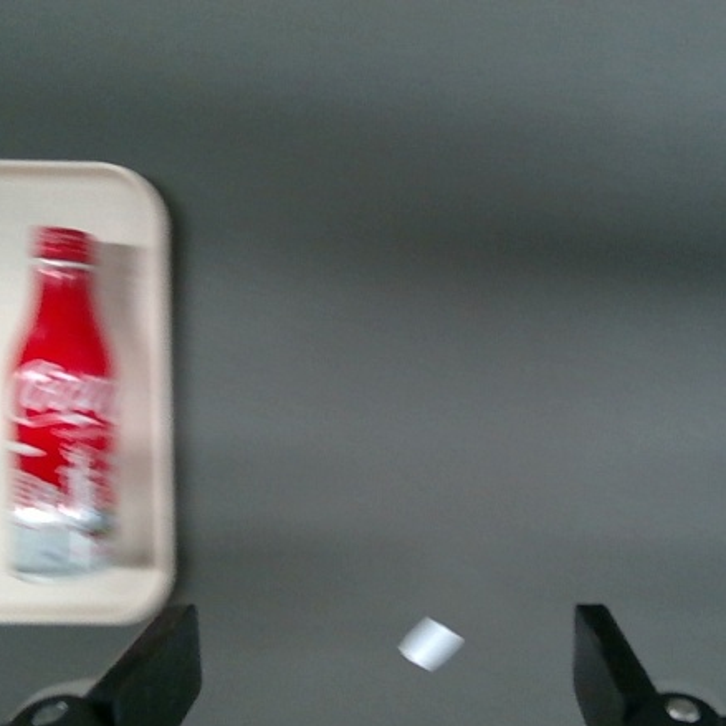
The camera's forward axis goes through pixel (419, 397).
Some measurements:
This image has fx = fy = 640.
Prompt: Give three numbers, x, y, z, in centimeters: the position of the bottle relative to the camera, with axes x forward, y right, z up.
Response: (34.0, -19.3, 0.0)

